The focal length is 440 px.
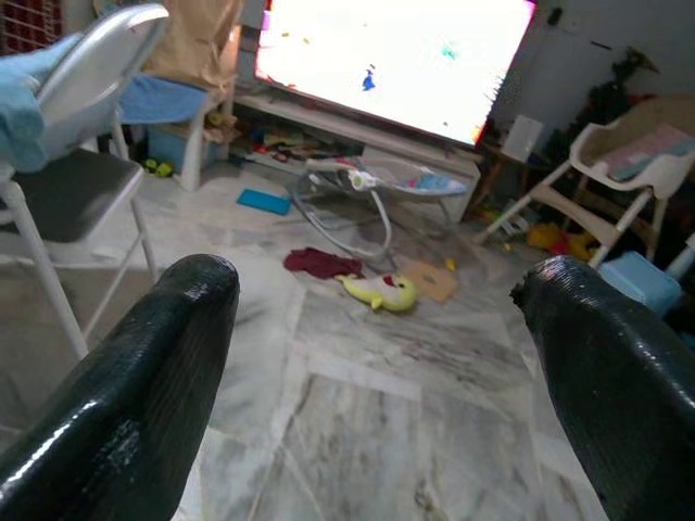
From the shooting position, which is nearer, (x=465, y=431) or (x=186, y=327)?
(x=186, y=327)

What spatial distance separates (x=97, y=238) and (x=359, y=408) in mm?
705

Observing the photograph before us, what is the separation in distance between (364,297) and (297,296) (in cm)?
21.9

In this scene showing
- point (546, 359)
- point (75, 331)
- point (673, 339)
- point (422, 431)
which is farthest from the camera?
point (422, 431)

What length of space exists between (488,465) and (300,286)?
74.7 centimetres

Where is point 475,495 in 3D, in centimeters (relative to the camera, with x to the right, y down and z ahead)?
(28.8, 54.0, 98.5)

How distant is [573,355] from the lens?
0.264 feet

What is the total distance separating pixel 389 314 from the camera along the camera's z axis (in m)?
1.447

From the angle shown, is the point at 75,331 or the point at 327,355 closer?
the point at 75,331

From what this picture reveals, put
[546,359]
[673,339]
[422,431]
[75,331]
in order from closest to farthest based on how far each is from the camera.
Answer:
[673,339]
[546,359]
[75,331]
[422,431]

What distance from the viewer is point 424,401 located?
3.856ft

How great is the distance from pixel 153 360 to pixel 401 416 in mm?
1133

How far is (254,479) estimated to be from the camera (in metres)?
0.886

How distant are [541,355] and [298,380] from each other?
3.537ft

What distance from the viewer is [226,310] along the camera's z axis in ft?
0.301

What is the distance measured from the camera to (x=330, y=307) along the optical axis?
139.4 cm

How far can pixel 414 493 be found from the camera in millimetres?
949

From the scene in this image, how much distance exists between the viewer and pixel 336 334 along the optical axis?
4.263 feet

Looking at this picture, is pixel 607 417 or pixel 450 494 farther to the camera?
pixel 450 494

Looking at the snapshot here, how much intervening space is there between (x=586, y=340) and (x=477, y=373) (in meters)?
1.339

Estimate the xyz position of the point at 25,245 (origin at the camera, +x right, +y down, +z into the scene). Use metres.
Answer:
(-0.499, -0.014, 0.683)

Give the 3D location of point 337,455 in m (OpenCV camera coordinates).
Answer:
(-0.021, 0.444, 0.975)

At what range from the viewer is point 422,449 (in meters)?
1.048
